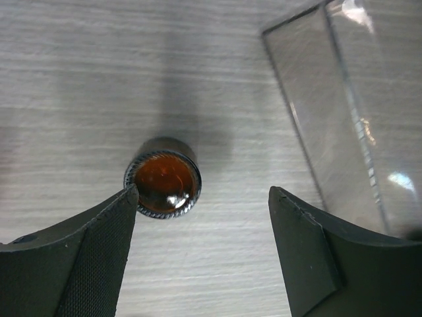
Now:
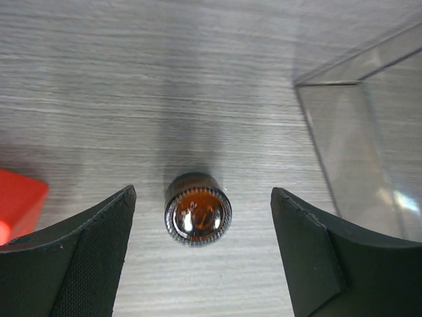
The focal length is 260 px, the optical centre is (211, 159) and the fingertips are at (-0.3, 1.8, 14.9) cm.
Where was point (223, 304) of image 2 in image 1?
[191, 284]
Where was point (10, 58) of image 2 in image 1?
out of view
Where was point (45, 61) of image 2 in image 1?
out of view
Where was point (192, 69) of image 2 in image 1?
[139, 13]
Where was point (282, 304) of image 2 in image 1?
[257, 284]
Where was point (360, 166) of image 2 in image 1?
[341, 133]
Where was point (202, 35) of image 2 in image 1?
out of view
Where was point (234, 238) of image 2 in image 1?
[199, 212]
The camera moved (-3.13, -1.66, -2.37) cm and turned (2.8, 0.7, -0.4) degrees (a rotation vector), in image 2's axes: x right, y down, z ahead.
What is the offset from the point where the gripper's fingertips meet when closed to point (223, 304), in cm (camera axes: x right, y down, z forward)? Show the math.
Same point in image 1: (191, 284)
Lens distortion: small
Without the rotation = (191, 284) rotated by (-2.8, -0.7, 0.4) degrees = (186, 300)
Shift in x = 186 − 223 = -37 px
Pixels from centre = 186 − 211 = -25 px
Depth = (focal length × move right − pixels from centre × move ahead) ÷ shift = (260 × (-3.13) − (-25) × (-2.37)) ÷ (-37) = (-813.8 − 59.25) ÷ (-37) = -873.05 ÷ (-37) = 23.6 cm
Right of the camera = (x − centre x) × depth ÷ focal length = (223 − 211) × 23.6 ÷ 260 = 1.1 cm
Down from the camera = (y − centre y) × depth ÷ focal length = (304 − 159) × 23.6 ÷ 260 = 13.2 cm
Offset = (right, down, depth) − fingertips = (1.1, 13.2, 23.6) − (-0.3, 1.8, 14.9) = (1.4, 11.4, 8.7) cm
Would the fingertips close on that exact spot? no
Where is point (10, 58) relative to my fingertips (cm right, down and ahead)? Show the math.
Same point in image 1: out of view, so can't triangulate
Estimated depth ≈ 16.1 cm
Right of the camera ≈ -12.7 cm
Down from the camera ≈ -6.4 cm
Offset = (right, down, depth) − fingertips = (-12.7, -6.4, 16.1) − (-0.3, 1.8, 14.9) = (-12.4, -8.2, 1.2) cm
Would the fingertips close on that exact spot? no
